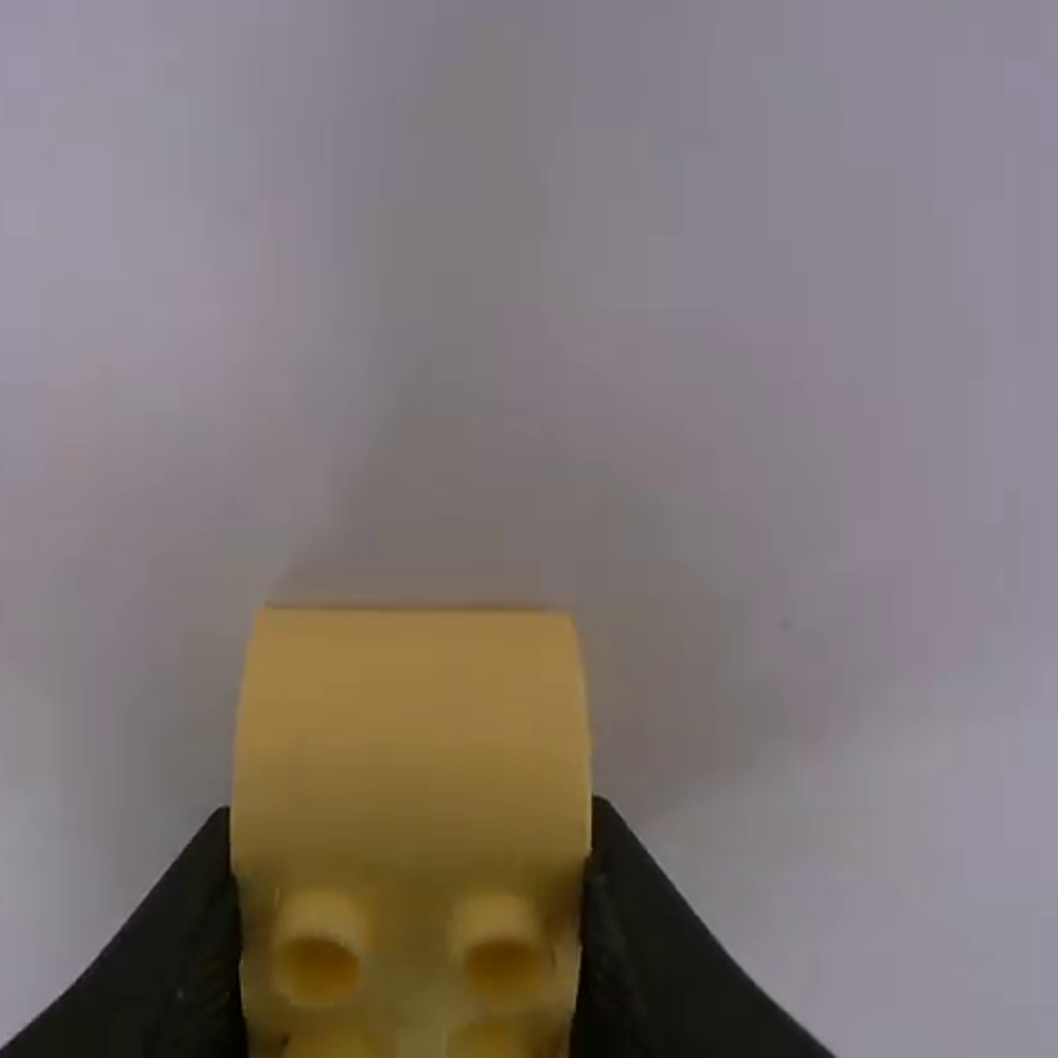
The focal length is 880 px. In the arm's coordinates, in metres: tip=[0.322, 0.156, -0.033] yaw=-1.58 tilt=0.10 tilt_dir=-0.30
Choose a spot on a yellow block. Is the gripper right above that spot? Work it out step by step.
Yellow block: pixel (416, 733)
Spot straight below the gripper: (406, 853)
Error right in the image ≈ 0.001 m
Error up in the image ≈ 0.023 m
Image right, in the arm's axes = (cos(yaw), sin(yaw)) = (cos(-1.58), sin(-1.58)) = (-0.009, -1.000)
Image up, in the arm's axes = (-sin(yaw), cos(yaw)) = (1.000, -0.009)
Move = error right · image right + error up · image up = 0.001 · (-0.009, -1.000) + 0.023 · (1.000, -0.009) = (0.023, -0.001) m
Goal = tip + move = (0.322, 0.156) + (0.023, -0.001) = (0.345, 0.155) m
Distance to move = √(0.023² + (-0.001)²) = 0.023 m
Lined up (within 0.02 m)? 0.023 ≥ 0.02, so no
